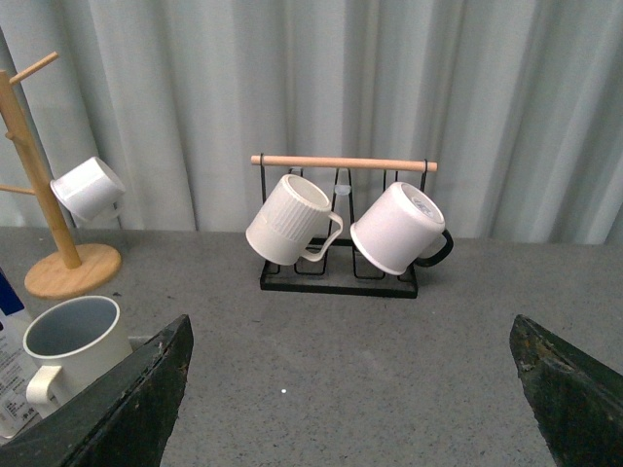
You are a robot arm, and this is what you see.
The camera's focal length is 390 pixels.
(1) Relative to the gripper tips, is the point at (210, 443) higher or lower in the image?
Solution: lower
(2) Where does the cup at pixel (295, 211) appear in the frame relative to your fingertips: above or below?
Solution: above
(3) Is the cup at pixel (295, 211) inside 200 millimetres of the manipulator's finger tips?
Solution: no
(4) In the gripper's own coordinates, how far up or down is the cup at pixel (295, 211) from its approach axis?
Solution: down 146 millimetres
